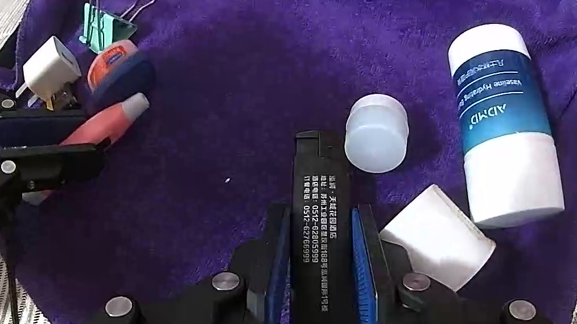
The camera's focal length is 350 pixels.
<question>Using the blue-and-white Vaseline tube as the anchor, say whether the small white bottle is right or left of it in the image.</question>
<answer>left</answer>
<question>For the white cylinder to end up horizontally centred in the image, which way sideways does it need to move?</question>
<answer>left</answer>
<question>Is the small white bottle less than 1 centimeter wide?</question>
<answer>nope</answer>
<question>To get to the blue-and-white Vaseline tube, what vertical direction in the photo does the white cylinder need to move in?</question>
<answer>up</answer>
